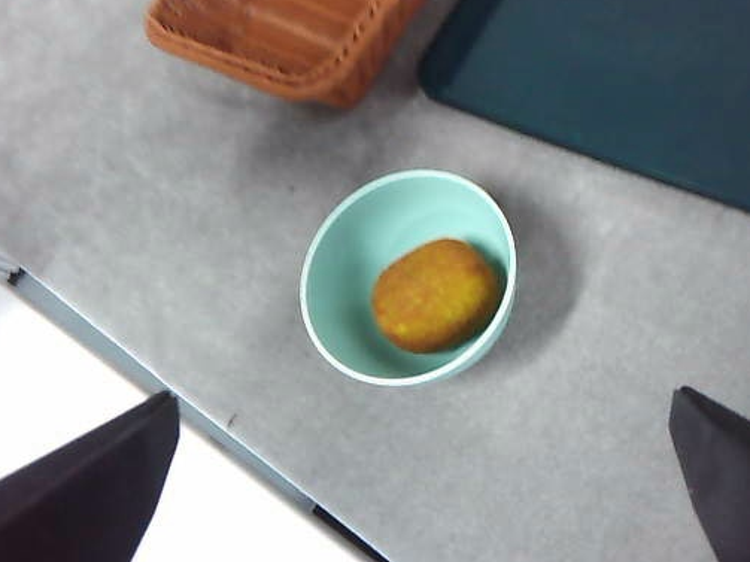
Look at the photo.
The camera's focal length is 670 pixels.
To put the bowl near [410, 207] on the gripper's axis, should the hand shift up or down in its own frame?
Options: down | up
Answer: down
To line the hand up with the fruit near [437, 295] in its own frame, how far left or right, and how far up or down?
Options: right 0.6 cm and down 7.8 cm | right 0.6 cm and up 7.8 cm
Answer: right 0.6 cm and down 7.8 cm
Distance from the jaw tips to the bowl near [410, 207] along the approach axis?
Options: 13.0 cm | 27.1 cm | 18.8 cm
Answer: 27.1 cm
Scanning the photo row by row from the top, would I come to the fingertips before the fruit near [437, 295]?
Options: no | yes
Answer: no
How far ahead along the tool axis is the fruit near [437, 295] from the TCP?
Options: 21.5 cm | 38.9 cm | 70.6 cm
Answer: 21.5 cm
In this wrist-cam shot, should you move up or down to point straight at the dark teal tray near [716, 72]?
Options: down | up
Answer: up
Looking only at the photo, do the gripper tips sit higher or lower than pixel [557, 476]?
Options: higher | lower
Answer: higher
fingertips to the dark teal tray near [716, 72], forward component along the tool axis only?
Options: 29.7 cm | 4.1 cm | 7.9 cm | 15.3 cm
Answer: 29.7 cm
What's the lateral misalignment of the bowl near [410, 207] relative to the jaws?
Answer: Left 0.9 cm
